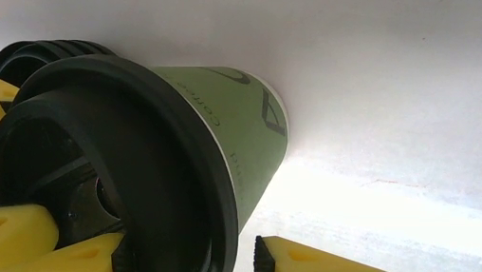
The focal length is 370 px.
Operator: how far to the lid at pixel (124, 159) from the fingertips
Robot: 1.2 inches
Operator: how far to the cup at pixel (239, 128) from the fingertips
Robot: 1.6 inches
